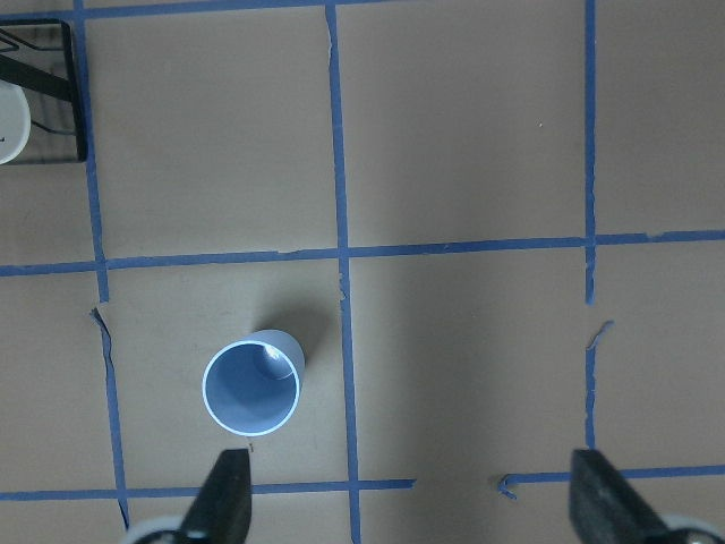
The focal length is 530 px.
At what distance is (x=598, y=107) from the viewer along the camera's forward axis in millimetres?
495

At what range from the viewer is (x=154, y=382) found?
52.8 cm

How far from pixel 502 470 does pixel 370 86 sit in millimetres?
400

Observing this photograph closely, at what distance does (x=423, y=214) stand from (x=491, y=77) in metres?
0.142

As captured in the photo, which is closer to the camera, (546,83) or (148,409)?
(546,83)

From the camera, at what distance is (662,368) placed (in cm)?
51.8

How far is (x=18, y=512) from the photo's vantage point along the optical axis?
21.34 inches

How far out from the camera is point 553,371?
520 millimetres

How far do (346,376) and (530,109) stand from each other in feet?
1.028

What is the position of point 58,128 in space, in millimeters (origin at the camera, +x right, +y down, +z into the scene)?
(-291, -138, 497)

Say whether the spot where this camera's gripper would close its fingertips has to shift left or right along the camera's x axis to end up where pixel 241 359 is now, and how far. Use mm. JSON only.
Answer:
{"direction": "left", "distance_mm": 131}

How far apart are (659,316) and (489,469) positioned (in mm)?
225

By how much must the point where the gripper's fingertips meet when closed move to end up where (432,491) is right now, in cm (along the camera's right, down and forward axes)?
(5.5, 16.3, 37.3)

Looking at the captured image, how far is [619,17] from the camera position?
48.7cm

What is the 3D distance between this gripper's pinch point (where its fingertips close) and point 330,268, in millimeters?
362

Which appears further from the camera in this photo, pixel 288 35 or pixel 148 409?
pixel 148 409

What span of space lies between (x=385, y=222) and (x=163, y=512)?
1.231 feet

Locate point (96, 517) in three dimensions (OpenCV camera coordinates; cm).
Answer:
(-27.8, 25.2, 54.2)

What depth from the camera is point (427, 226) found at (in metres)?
0.508

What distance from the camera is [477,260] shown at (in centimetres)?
51.0

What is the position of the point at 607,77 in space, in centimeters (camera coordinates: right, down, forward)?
(22.7, -18.4, 49.2)

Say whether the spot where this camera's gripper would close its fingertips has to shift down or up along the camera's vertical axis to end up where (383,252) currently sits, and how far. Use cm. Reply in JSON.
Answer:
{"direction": "up", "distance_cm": 7.9}

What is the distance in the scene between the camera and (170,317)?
521 mm

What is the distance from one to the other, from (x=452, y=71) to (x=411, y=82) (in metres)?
0.039
